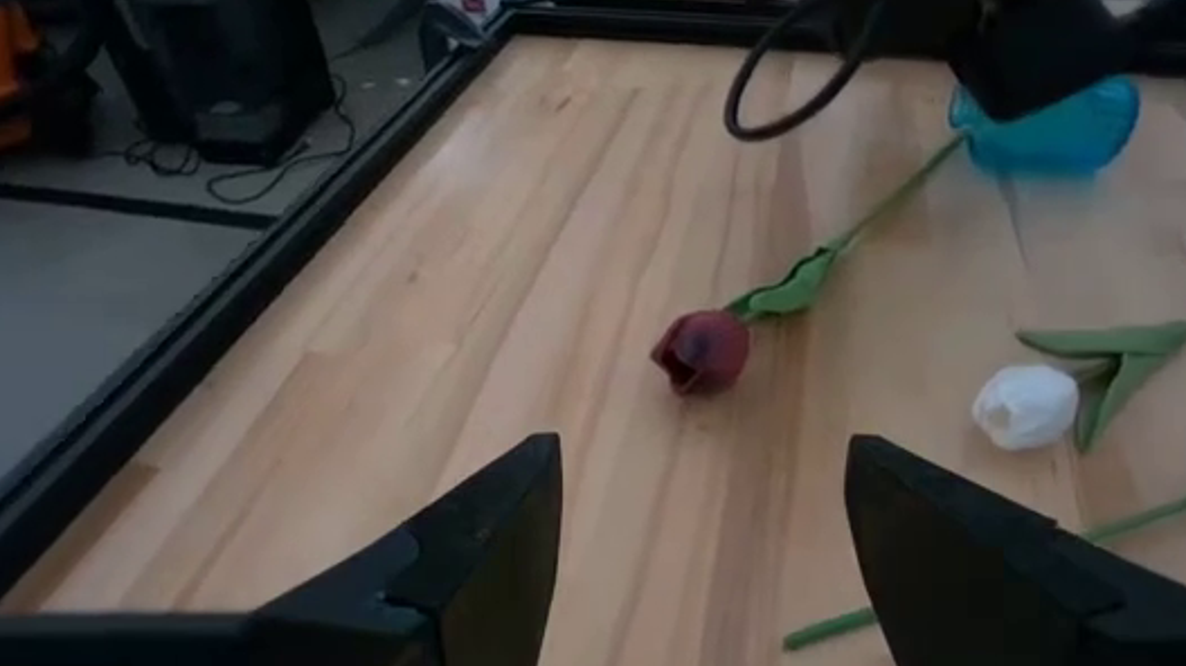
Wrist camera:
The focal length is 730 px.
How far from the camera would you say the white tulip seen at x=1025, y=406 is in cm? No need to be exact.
About 28 centimetres
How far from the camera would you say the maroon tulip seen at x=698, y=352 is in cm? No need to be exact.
About 31 centimetres
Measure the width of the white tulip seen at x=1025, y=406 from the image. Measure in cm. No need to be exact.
About 4 centimetres
